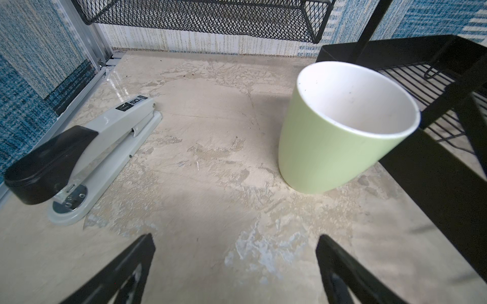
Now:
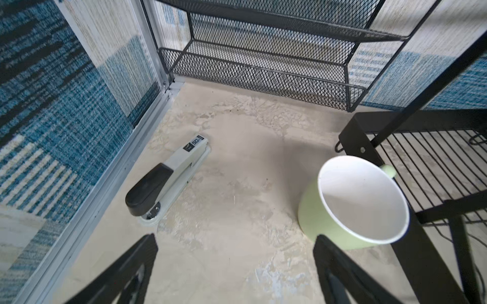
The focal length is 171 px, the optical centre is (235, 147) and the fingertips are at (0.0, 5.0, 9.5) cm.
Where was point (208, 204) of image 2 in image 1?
[162, 177]
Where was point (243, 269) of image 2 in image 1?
[218, 248]
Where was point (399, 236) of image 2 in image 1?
[412, 130]
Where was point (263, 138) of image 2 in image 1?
[226, 97]
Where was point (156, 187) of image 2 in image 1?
[66, 154]
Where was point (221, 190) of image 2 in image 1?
[178, 158]
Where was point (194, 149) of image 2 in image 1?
[133, 108]
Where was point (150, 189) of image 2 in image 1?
[53, 157]
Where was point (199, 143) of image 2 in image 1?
[141, 103]
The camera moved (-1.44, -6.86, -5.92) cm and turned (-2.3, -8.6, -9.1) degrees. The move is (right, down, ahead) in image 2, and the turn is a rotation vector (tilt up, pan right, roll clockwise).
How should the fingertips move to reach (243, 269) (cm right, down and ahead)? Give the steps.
Match in image 1: (218, 248)
Lens distortion: small, but non-square pixels can throw off triangulation
Estimated depth ≈ 21.6 cm
Right of the camera ≈ 1.0 cm
Down from the camera ≈ 14.5 cm
From the fingertips = (right, down, depth) - fingertips = (1.0, 14.5, 21.6) - (0.0, 5.0, 9.5) = (1.0, 9.5, 12.1) cm
Between the fingers? no
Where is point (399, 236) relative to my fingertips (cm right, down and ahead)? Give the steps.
Match in image 1: (412, 130)
Lens distortion: small
Without the rotation = (412, 130) rotated by (2.3, 8.6, 9.1) degrees = (477, 155)
Disparity in y = 155 - 236 = -81 px
Pixels from centre = 155 - 147 = 8 px
Depth = (focal length * move down - pixels from centre * move ahead) / disparity = (171 * (-6.86) - 8 * (-5.92)) / (-81) = (-1173.06 - (-47.36)) / (-81) = -1125.7 / (-81) = 13.9 cm
Right of the camera ≈ 13.4 cm
Down from the camera ≈ 6.8 cm
From the fingertips = (right, down, depth) - fingertips = (13.4, 6.8, 13.9) - (0.0, 5.0, 9.5) = (13.4, 1.8, 4.4) cm
Between the fingers? no
